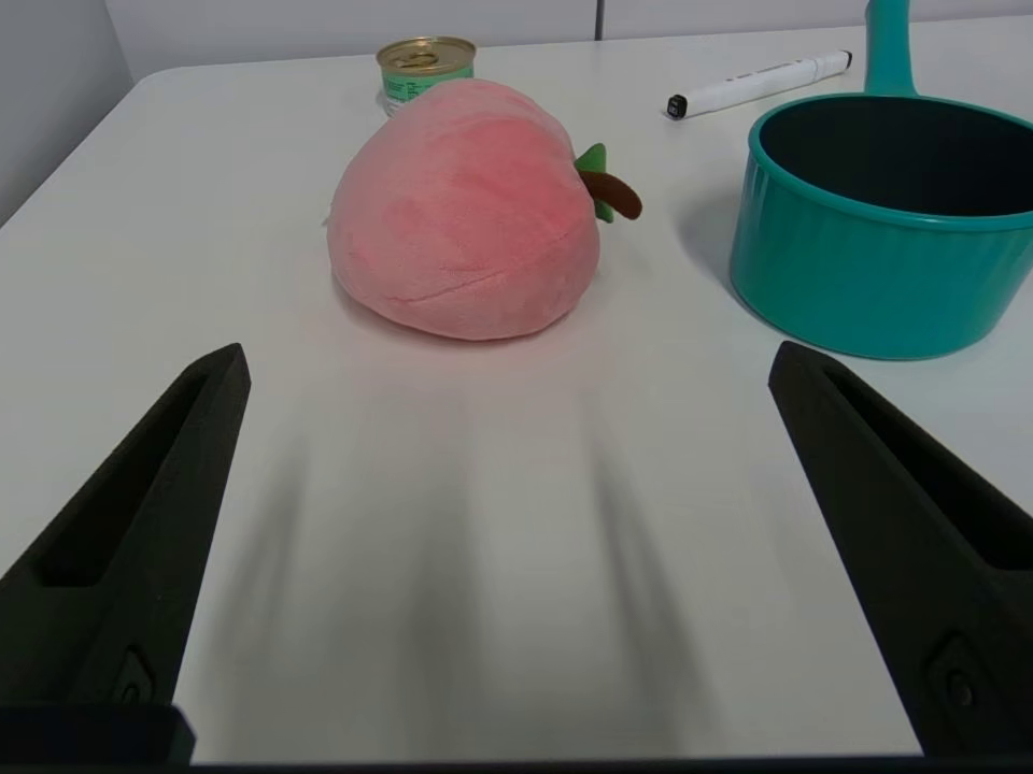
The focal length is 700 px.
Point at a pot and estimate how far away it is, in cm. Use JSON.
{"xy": [908, 227], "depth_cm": 22.2}
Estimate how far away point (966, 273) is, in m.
0.231
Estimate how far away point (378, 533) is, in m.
0.215
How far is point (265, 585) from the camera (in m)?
0.203
